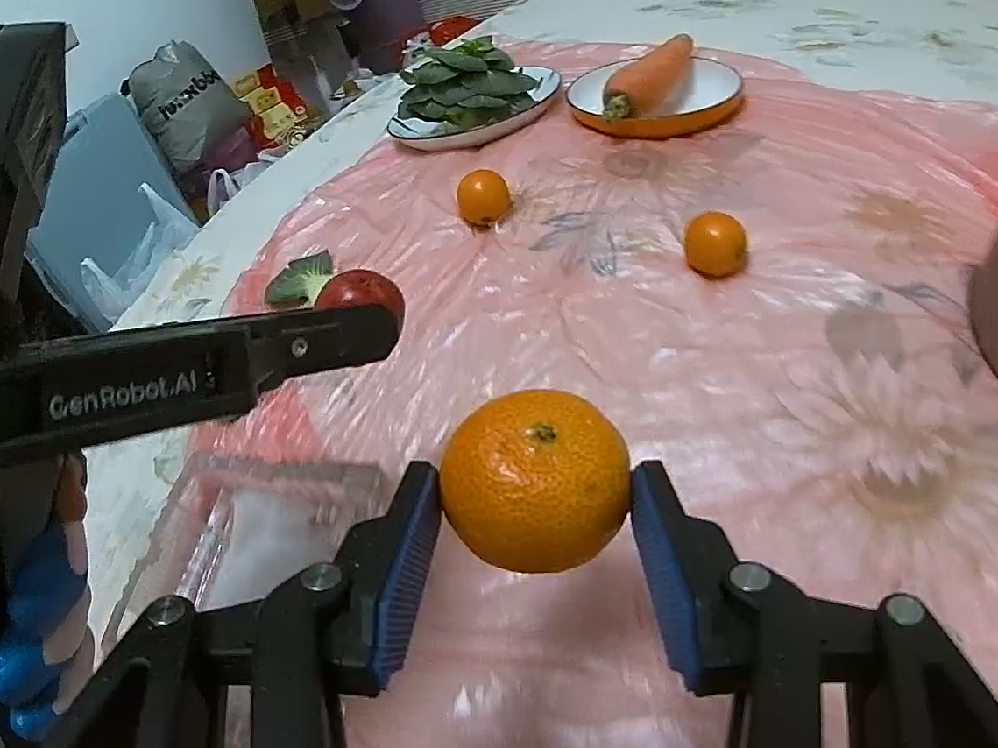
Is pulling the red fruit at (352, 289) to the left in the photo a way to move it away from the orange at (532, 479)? yes
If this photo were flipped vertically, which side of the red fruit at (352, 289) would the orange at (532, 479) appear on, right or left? right
